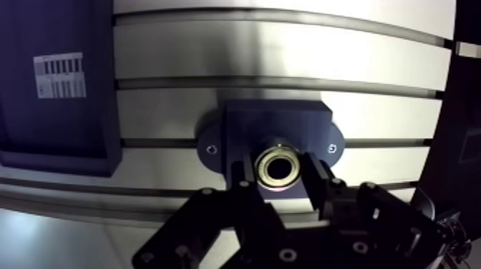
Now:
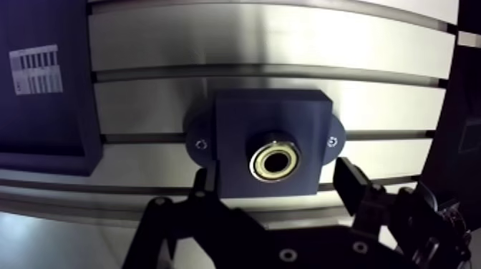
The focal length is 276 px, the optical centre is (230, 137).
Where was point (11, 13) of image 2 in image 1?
[36, 20]
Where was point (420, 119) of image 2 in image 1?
[417, 128]
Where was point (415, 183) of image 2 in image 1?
[413, 189]
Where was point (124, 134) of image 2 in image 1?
[143, 139]
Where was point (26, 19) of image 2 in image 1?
[52, 27]
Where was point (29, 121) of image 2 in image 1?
[50, 124]
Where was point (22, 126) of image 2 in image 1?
[43, 128]
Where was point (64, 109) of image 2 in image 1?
[86, 113]
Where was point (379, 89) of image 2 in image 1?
[379, 101]
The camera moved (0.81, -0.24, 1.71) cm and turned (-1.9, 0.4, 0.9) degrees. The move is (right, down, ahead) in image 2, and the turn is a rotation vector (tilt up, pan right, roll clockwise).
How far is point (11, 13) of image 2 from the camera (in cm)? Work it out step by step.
Match in image 1: (36, 20)
Lens distortion: too large to triangulate
Depth ≈ 14.1 cm
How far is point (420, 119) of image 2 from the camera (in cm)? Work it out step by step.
Match in image 1: (417, 128)
Lens distortion: too large to triangulate
Depth ≈ 20.0 cm
